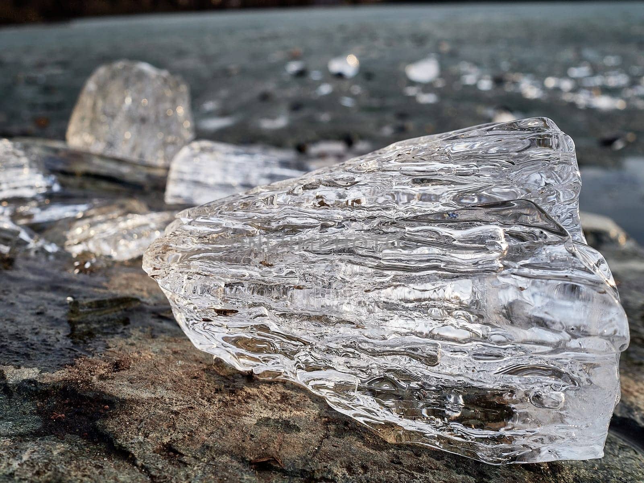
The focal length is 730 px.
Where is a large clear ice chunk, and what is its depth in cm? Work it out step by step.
Pixel: (418, 292)
Edge pixels: (151, 245), (626, 330)
Apparent size = sqrt((626 - 151)^2 + (330 - 245)^2) = 483 px
True size: about 22.0 cm
Depth = focal length * true size / apparent size = 730 * 22.0 / 483 = 33.3 cm
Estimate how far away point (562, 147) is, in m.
0.344
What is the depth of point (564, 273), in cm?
30.8
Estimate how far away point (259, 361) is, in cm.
35.4
